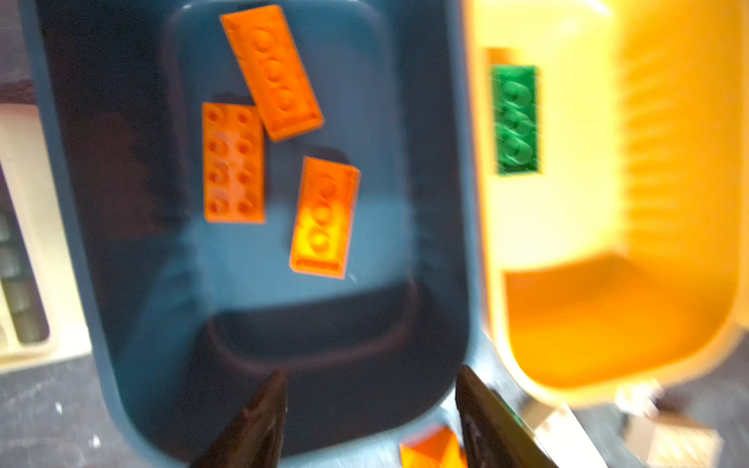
Approach-axis distance from fingertips to the dark teal container at pixel (x=121, y=243), please.
[A] 3.9 centimeters [B] 2.2 centimeters
Answer: A
Sideways distance, fingertips to the dark teal container at pixel (x=121, y=243)?
[A] 11.0 centimeters right [B] 11.0 centimeters left
Answer: B
